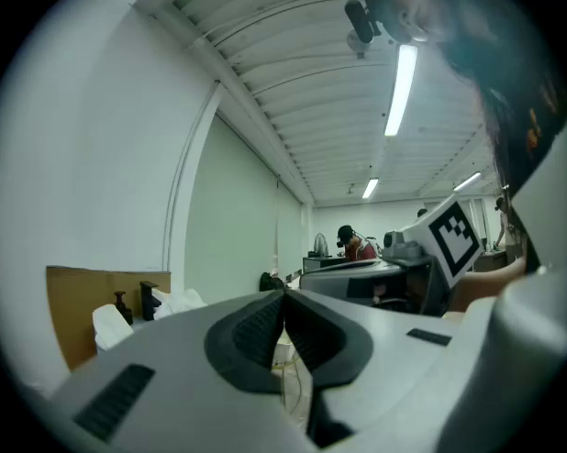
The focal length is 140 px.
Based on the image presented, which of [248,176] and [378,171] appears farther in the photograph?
[378,171]

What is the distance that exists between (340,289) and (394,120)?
202.8 cm

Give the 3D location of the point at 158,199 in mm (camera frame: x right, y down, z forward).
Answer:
(-673, -143, 584)

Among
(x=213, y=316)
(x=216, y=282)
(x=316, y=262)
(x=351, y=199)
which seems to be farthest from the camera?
(x=351, y=199)

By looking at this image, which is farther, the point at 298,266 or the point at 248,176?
the point at 298,266

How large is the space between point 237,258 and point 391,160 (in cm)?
338.7

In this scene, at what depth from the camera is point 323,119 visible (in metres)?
1.636

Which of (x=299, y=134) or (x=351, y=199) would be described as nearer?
(x=299, y=134)

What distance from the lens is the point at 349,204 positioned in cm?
446.1

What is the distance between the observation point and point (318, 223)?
4.633 metres

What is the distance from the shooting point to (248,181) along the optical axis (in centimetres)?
171.1

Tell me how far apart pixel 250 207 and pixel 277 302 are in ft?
5.583

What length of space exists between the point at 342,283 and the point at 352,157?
3.031 meters

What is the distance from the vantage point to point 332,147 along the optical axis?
7.239 feet

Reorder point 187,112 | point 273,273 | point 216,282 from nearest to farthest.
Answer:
point 187,112 < point 216,282 < point 273,273

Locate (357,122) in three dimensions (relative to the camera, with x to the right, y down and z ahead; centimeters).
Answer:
(109.3, -152.9, 160.2)

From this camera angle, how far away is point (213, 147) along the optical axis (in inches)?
45.26

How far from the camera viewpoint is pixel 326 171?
299.3 centimetres

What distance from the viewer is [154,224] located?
0.564m

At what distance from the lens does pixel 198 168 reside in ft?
3.284

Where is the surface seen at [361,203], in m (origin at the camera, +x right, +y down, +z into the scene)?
(2.629, -0.786, 4.308)

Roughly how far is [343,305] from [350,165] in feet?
10.801

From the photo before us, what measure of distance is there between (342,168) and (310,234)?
82.88 inches
